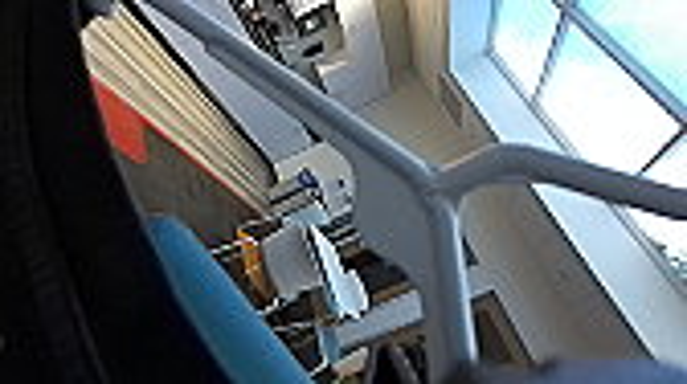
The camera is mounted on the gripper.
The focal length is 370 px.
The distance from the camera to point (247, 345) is 125.6 centimetres.
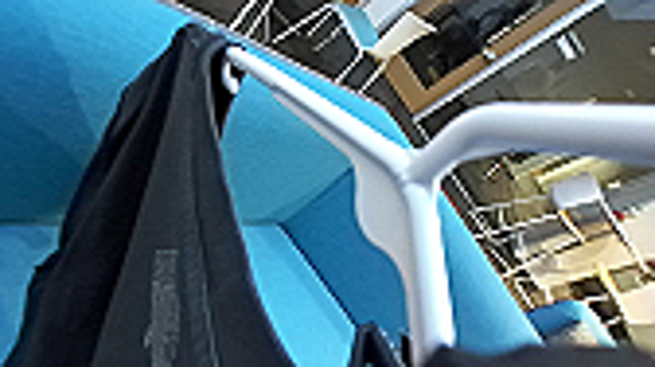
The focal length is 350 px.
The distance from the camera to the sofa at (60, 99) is 36.9 centimetres.
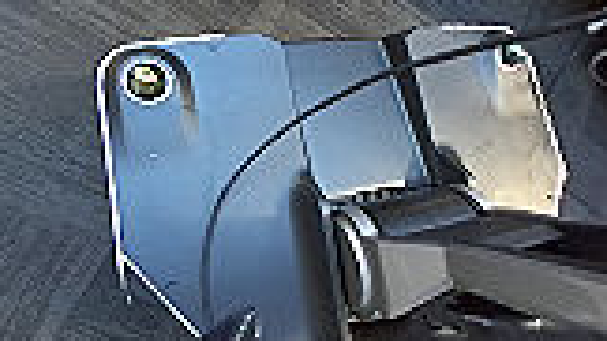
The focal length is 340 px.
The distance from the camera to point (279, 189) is 41.1 centimetres.
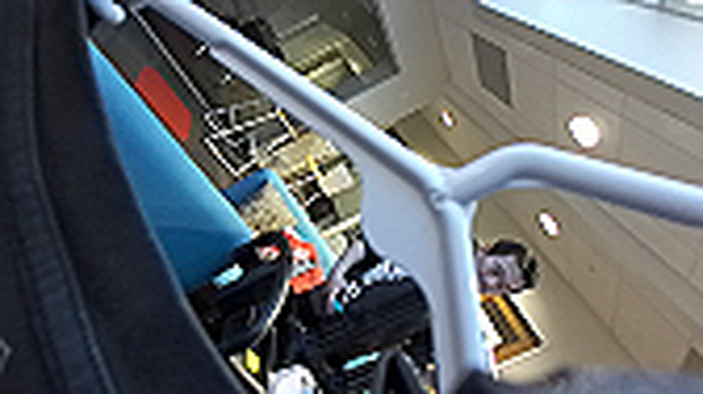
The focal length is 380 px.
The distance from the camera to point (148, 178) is 105.2 centimetres.
